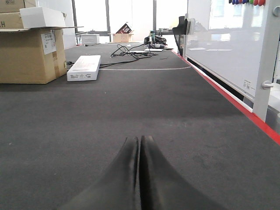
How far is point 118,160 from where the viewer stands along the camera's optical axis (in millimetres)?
93

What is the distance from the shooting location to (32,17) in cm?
85.8

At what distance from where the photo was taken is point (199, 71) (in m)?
1.23

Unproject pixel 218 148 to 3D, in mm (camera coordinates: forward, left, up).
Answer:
(469, -170, -110)

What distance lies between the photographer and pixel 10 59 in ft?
3.22

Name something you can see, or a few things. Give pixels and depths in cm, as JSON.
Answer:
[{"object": "whiteboard panel", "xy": [227, 44], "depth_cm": 90.3}]

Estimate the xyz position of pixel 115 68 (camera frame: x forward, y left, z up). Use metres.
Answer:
(1.377, 0.154, 0.187)

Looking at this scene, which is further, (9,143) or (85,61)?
(85,61)

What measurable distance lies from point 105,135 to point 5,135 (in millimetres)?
248

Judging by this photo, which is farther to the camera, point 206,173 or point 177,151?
point 177,151

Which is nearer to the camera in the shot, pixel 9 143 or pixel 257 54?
pixel 9 143

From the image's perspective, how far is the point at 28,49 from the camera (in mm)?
961

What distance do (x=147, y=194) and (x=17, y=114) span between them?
27.64 inches

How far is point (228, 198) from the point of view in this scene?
337mm

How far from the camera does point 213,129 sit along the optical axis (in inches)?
21.91

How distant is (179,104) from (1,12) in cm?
88.2

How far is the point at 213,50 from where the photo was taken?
1.08 m

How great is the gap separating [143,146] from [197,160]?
0.36m
